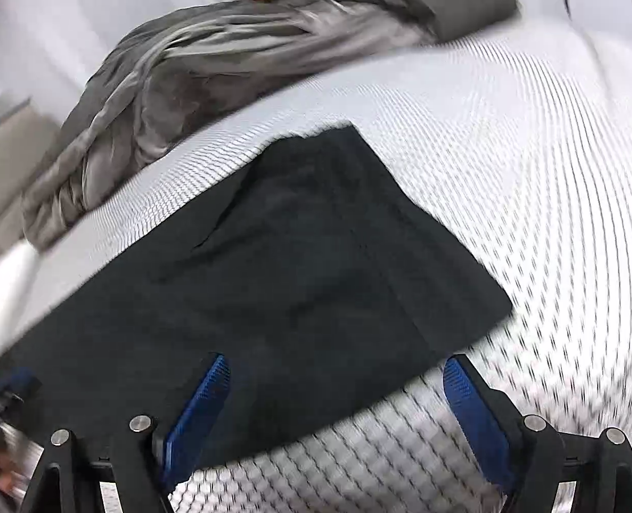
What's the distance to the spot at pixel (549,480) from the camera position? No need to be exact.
About 40 mm
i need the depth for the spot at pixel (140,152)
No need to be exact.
About 729 mm
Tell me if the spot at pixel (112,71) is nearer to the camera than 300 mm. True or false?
False
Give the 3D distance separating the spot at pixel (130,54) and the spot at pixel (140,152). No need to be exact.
About 277 mm
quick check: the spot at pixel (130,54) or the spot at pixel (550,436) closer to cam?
The spot at pixel (550,436)
